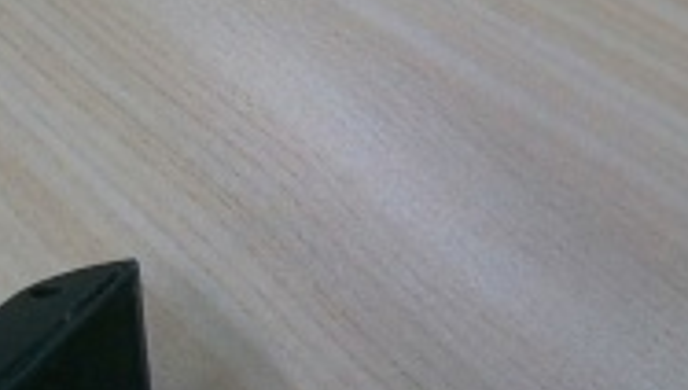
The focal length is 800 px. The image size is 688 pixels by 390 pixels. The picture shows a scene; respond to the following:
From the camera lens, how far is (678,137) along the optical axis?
0.374 ft

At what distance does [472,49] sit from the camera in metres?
0.13

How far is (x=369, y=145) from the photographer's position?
11.9cm

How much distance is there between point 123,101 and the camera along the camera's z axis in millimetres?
127

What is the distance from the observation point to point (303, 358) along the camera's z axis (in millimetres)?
103

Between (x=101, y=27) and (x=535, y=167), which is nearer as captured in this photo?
(x=535, y=167)

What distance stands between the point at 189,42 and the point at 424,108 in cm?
4.0

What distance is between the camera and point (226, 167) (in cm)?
11.9

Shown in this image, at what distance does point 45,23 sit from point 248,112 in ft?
0.13

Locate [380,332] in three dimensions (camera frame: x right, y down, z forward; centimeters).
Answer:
(0.5, 1.8, 10.4)

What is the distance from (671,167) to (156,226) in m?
0.07

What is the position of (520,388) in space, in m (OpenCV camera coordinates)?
(0.022, 0.024, 0.098)

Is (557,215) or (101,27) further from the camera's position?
(101,27)

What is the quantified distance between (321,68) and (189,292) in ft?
0.13

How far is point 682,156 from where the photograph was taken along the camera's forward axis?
0.11m

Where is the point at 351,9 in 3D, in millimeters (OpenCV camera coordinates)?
(2, -30, 132)

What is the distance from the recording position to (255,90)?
0.13 m

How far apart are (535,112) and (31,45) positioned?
0.08 metres

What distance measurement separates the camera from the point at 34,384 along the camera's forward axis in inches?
2.53

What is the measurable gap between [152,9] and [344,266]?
5.7 cm
